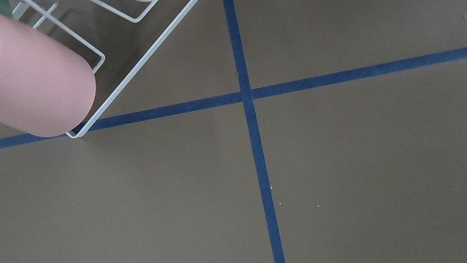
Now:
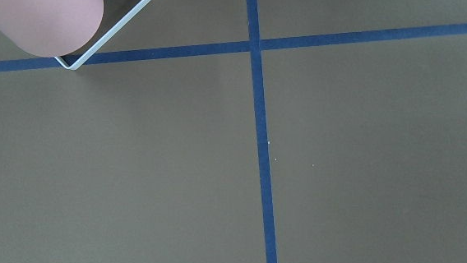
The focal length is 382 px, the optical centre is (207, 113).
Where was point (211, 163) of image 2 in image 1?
[217, 214]
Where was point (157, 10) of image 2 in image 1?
[150, 72]
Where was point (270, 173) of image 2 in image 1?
[276, 219]
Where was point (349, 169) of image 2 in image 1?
[355, 208]
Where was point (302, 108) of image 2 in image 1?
[300, 151]
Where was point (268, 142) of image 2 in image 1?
[270, 187]
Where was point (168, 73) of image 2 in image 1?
[167, 131]
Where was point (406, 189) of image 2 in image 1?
[417, 222]
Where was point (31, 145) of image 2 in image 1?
[49, 211]
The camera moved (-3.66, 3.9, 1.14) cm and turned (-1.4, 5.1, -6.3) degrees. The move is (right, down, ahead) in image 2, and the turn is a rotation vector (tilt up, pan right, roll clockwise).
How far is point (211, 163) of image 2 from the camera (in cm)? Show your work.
Same point in image 1: (217, 214)
Lens distortion: small
With the camera's turn undone = (217, 214) rotated by (1.4, -5.1, 6.3) degrees = (172, 203)
Disparity in y = 203 − 163 = 40 px
Pixels from centre = 203 − 113 = 90 px
Depth = (focal length × move down − pixels from centre × move ahead) ÷ disparity = (382 × 3.9 − 90 × 1.14) ÷ 40 = (1489.8 − 102.6) ÷ 40 = 1387.2 ÷ 40 = 34.7 cm
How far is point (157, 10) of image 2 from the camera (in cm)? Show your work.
Same point in image 1: (150, 72)
Lens distortion: small
With the camera's turn undone = (150, 72) rotated by (1.4, -5.1, 6.3) degrees = (120, 54)
Disparity in y = 54 − 10 = 44 px
Pixels from centre = 54 − 113 = -59 px
Depth = (focal length × move down − pixels from centre × move ahead) ÷ disparity = (382 × 3.9 − (-59) × 1.14) ÷ 44 = (1489.8 − (-67.26)) ÷ 44 = 1557.06 ÷ 44 = 35.4 cm
